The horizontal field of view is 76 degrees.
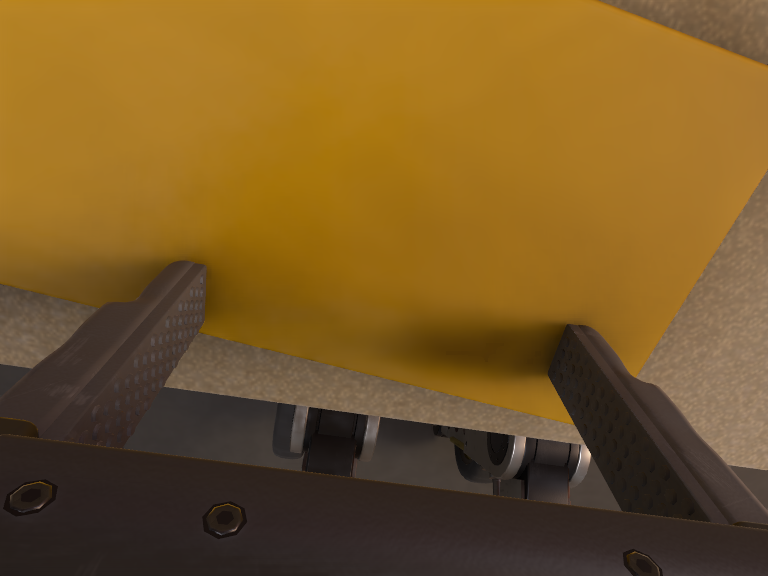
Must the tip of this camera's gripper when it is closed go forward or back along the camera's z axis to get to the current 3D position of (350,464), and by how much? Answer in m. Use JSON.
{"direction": "forward", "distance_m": 0.356}

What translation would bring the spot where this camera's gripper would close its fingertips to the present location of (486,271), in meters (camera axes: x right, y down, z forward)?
(0.030, -0.016, -0.007)

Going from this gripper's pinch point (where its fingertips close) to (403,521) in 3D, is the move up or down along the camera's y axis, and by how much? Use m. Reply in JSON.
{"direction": "down", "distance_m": 0.018}

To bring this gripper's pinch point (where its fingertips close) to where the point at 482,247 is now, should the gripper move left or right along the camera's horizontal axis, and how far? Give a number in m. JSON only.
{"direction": "right", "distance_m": 0.028}

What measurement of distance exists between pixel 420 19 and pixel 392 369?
0.10 m

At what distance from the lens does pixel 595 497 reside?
119.4 cm

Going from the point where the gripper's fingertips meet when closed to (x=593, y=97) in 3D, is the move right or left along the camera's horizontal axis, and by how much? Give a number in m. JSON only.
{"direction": "right", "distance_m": 0.053}

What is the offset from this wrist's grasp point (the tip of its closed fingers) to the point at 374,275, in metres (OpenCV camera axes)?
(-0.004, -0.014, -0.007)

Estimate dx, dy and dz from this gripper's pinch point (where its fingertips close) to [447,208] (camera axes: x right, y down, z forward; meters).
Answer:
(0.017, -0.033, -0.015)

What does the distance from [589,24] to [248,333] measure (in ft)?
0.41

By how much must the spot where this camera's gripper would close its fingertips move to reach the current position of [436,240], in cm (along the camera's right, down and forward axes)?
(1.4, -2.4, -1.1)

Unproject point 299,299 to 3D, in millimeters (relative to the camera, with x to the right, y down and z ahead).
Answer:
(-26, 4, 148)

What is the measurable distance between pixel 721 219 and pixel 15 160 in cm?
19.6

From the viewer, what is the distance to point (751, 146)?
13.1 cm

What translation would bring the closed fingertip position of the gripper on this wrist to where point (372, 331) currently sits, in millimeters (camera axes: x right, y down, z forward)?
(-5, 3, 1)

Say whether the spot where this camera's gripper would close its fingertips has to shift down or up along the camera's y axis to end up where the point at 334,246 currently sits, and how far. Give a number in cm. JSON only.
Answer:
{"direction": "up", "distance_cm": 2.3}

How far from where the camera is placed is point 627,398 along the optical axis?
4.69 inches

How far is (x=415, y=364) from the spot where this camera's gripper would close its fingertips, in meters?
0.02

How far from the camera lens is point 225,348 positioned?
0.18 m

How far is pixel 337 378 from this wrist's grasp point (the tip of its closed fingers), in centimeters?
4.6
